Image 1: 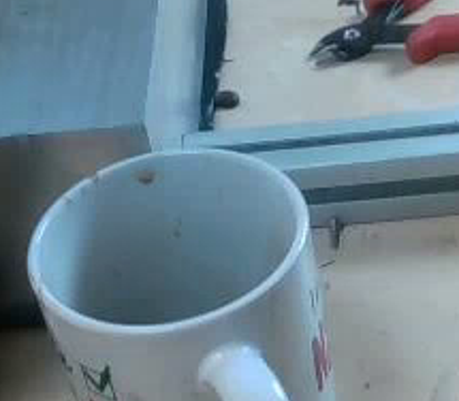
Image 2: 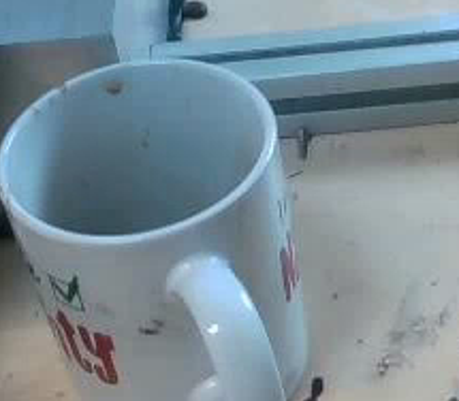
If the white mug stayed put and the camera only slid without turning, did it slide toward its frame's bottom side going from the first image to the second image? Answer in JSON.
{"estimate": "yes"}

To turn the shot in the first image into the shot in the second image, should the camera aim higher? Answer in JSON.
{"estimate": "no"}

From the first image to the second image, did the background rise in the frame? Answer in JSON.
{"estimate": "yes"}

